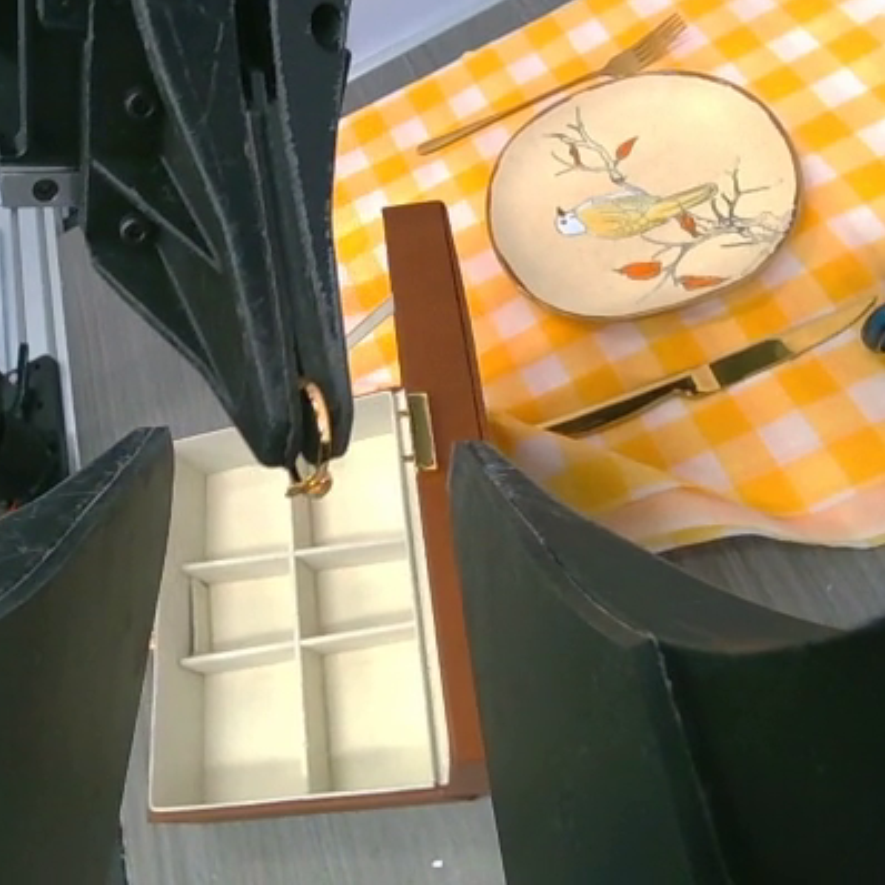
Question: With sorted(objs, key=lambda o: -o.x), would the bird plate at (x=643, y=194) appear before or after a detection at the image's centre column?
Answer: Before.

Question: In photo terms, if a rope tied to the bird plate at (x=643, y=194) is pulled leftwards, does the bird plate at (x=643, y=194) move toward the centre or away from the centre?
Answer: Toward the centre.

